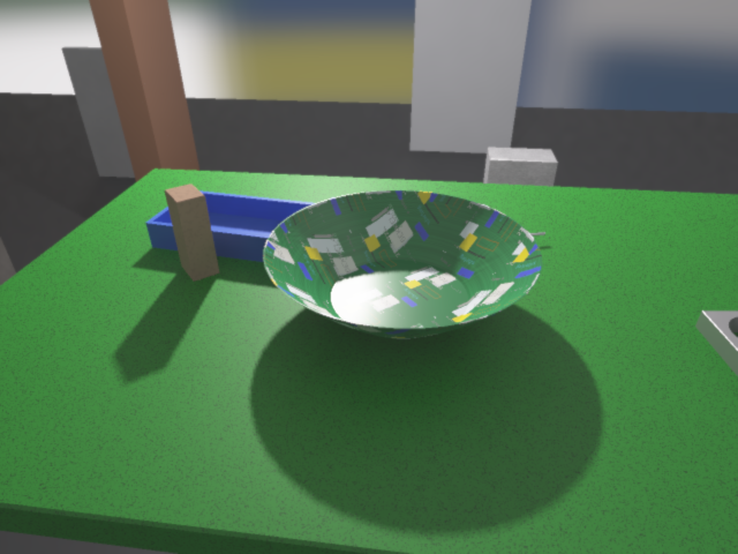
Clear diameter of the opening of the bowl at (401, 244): 24 cm
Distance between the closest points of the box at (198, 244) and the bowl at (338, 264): 7 cm
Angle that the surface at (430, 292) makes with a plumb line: 90 deg
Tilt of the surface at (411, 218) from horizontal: 44 deg
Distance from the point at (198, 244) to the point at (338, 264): 14 cm
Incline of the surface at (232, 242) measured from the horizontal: 90 deg
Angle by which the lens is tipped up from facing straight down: 57 deg
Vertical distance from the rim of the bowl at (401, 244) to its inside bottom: 5 cm
